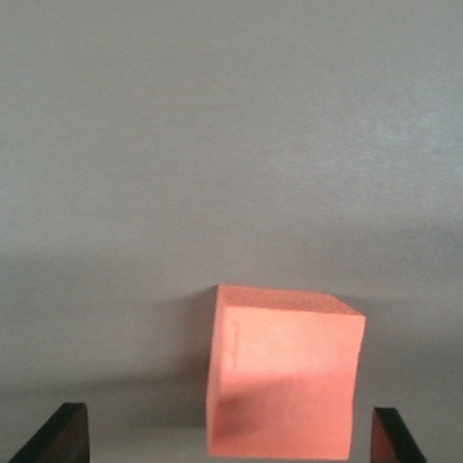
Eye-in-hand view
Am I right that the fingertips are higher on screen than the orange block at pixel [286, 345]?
nope

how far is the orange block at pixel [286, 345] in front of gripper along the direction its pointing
3.0 centimetres

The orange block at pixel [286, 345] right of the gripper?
yep

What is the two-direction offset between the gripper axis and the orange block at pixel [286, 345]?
2.0 centimetres right; 2.3 centimetres up

